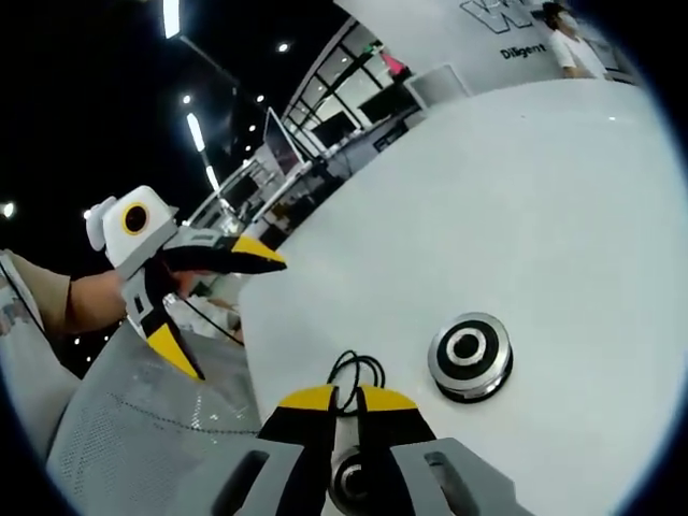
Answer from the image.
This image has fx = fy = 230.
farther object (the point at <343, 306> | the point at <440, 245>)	the point at <343, 306>
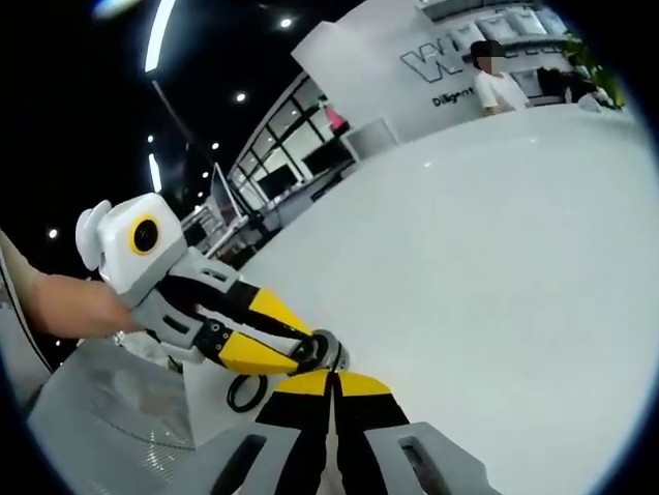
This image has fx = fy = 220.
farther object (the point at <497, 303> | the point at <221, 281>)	the point at <221, 281>
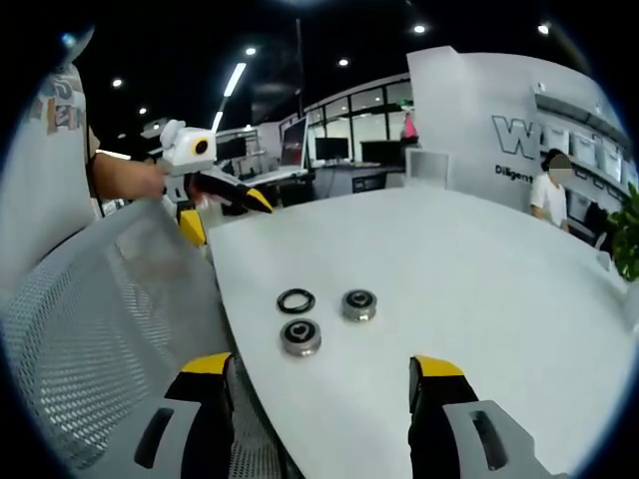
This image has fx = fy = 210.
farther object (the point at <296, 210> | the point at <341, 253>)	the point at <296, 210>
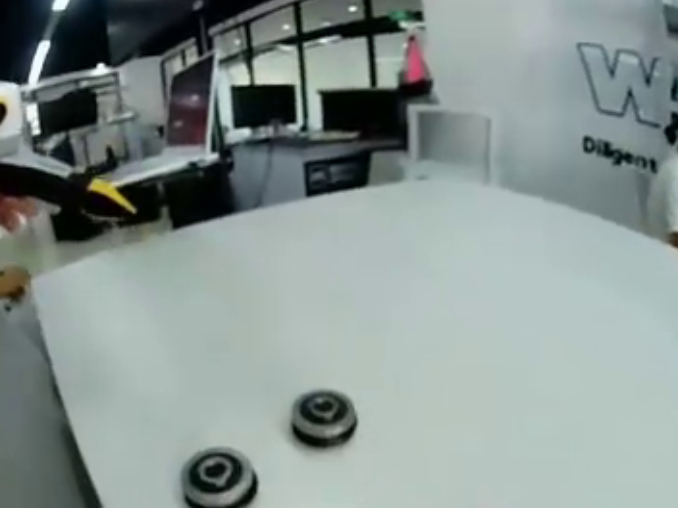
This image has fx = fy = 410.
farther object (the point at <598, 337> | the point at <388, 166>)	the point at <388, 166>
